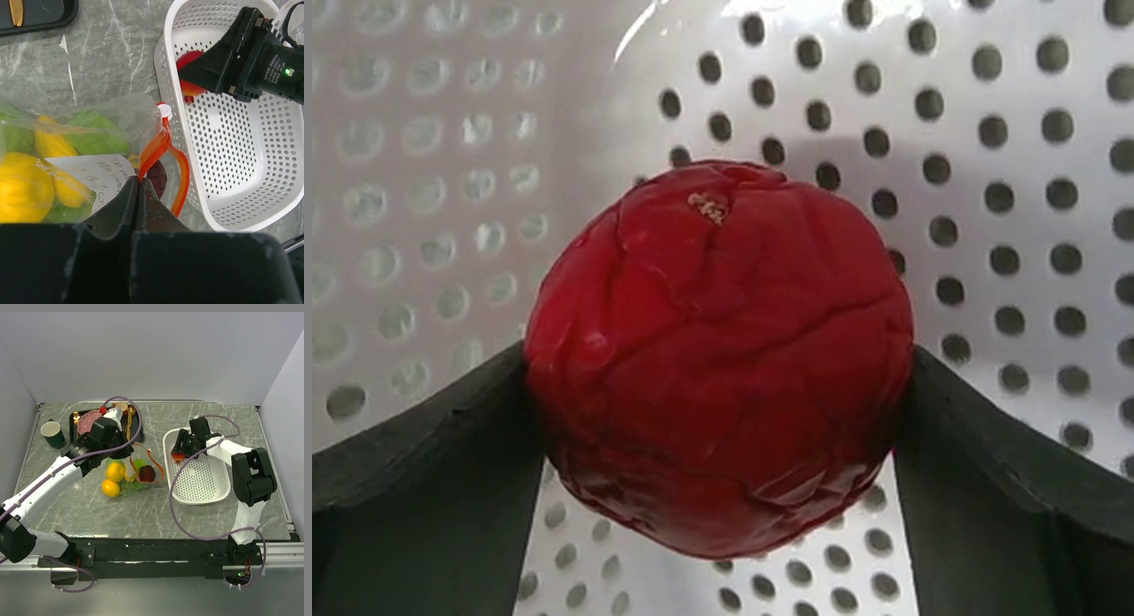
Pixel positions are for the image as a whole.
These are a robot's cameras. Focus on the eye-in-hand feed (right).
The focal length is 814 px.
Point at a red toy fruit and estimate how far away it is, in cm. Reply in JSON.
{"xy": [720, 352], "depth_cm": 11.2}
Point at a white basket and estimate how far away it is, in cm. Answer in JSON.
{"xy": [319, 82], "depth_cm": 12.5}
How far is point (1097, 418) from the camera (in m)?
0.151
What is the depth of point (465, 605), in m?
0.104
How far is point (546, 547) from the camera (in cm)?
18.3
